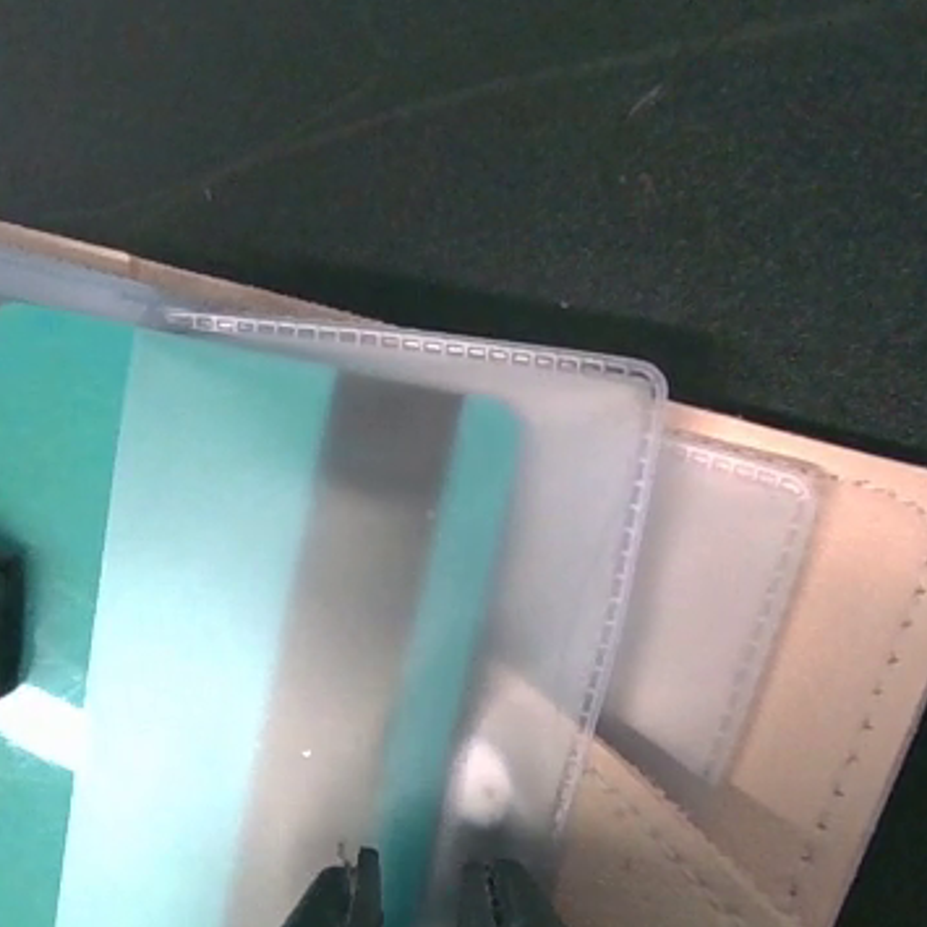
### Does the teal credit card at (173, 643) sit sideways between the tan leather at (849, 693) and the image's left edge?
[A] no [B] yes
B

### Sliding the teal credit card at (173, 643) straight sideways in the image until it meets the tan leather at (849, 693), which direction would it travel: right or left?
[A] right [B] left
A

